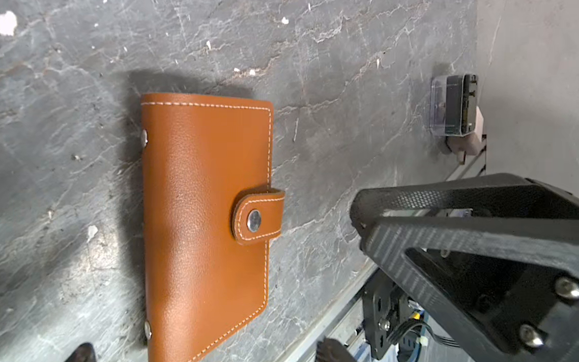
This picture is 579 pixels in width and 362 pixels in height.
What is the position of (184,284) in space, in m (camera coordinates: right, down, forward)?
(-0.043, 0.039, 0.133)

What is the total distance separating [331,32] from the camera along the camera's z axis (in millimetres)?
238

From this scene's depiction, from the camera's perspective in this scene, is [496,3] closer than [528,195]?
No

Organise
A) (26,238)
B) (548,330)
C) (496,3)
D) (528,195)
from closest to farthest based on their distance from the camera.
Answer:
(26,238) → (548,330) → (528,195) → (496,3)

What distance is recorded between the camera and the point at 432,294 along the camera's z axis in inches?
6.12

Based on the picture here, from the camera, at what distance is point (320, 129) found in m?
0.239

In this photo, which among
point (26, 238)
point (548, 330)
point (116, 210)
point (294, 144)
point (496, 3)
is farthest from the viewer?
point (496, 3)

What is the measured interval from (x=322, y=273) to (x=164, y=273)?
0.496 feet

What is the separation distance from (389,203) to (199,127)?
9.8cm

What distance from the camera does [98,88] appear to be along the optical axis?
11.4 centimetres

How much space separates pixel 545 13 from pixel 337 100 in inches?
17.03

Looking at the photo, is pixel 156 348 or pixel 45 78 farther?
pixel 156 348

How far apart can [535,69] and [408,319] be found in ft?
1.277

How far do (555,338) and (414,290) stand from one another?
0.044 metres

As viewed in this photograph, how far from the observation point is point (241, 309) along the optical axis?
16.7 centimetres

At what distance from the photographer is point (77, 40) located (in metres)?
0.106

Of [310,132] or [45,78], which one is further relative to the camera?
[310,132]

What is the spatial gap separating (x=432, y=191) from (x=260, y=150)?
81mm

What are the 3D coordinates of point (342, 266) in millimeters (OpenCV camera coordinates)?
(36, 61, 283)

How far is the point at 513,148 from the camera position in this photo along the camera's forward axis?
0.603m

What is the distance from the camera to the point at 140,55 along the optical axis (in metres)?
0.127

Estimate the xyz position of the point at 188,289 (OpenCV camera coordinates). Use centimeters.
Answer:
(-4.2, 4.2, 13.5)

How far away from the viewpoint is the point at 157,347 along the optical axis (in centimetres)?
13.0
